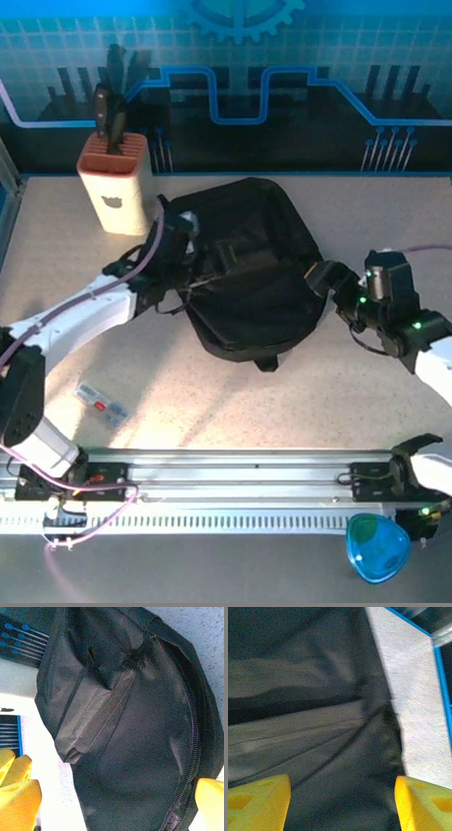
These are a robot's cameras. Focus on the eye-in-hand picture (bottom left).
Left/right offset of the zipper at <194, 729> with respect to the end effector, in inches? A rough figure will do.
3 inches to the right
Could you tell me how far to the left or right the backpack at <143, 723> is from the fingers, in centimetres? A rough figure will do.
3 centimetres to the right
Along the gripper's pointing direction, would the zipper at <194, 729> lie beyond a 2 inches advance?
yes
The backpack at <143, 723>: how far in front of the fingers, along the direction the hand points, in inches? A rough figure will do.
5 inches
